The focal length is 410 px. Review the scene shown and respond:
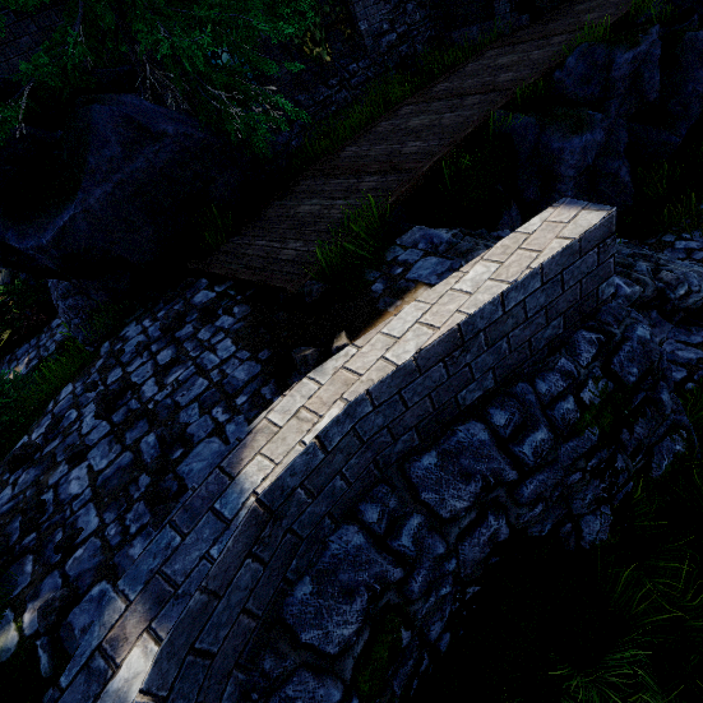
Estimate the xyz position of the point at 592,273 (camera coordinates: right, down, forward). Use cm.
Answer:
(176, -57, 292)

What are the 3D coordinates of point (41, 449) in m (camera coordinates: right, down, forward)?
(-3.40, 1.08, 4.59)

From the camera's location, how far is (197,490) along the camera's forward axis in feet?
7.61

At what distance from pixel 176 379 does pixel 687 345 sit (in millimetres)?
5802

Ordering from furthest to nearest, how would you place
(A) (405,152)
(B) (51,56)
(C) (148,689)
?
(A) (405,152) → (B) (51,56) → (C) (148,689)

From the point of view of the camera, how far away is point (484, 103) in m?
6.98

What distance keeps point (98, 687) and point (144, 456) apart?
7.11 feet

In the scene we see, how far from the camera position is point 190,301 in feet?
18.8

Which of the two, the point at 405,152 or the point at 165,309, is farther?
the point at 405,152

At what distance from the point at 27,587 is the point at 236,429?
183 centimetres

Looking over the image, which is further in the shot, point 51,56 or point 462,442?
point 51,56

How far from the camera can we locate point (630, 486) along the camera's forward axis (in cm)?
326

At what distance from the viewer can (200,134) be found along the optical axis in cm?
602

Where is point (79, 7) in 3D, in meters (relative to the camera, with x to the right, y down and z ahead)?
(-3.53, -4.48, 5.40)

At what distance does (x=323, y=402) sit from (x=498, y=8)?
12603 mm

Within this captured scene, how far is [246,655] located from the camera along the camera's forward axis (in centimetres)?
219

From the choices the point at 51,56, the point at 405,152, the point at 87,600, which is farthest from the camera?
the point at 405,152

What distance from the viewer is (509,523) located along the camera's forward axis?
3.05m

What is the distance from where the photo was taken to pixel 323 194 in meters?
6.68

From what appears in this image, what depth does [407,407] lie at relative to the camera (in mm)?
2636

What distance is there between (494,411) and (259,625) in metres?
1.98

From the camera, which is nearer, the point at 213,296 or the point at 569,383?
the point at 569,383

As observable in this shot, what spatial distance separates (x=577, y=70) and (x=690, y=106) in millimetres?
2212
